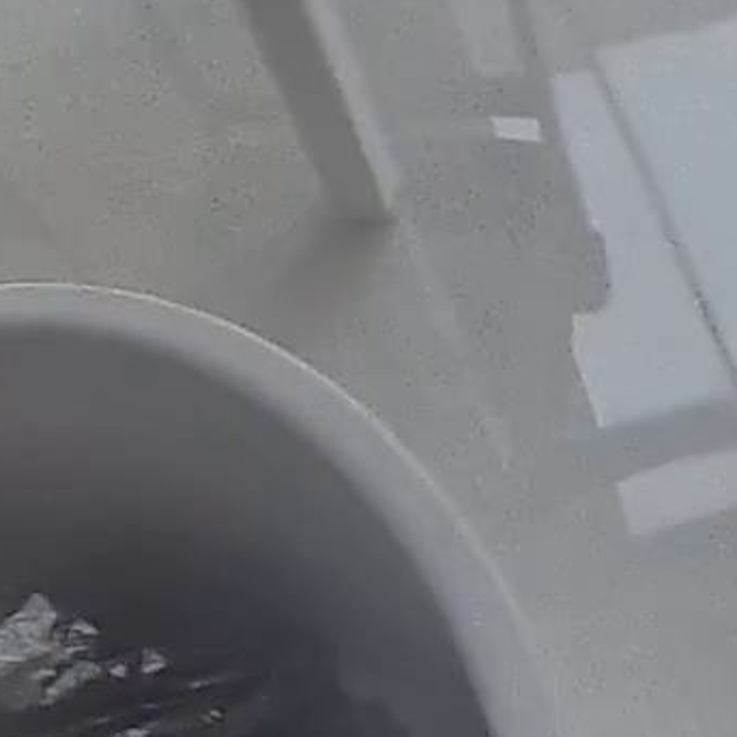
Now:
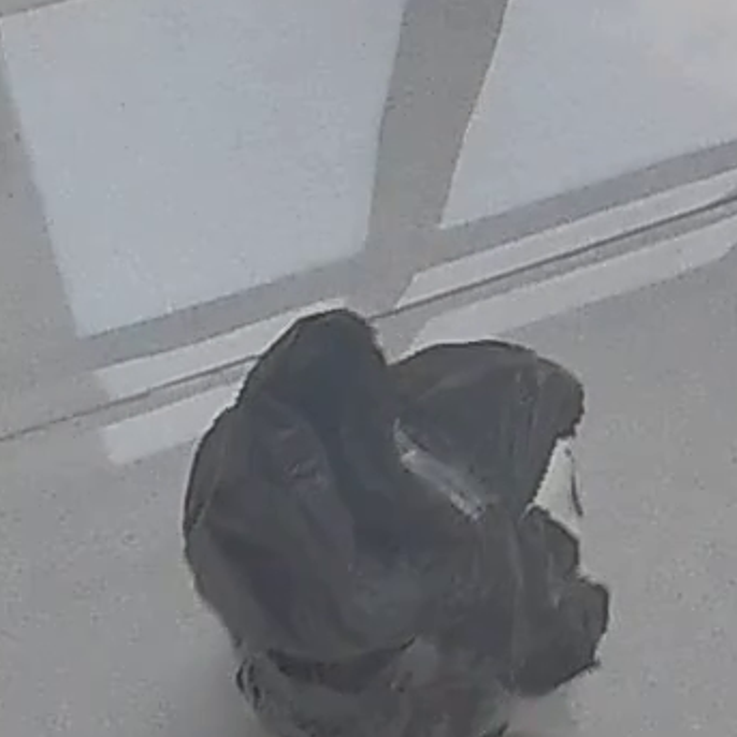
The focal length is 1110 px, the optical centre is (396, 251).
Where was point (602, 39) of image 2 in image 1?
out of view
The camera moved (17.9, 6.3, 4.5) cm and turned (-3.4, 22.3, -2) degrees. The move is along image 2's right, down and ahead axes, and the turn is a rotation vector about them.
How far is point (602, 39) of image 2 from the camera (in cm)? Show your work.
In image 1: out of view, so can't triangulate
Depth by eye ≈ 47.3 cm
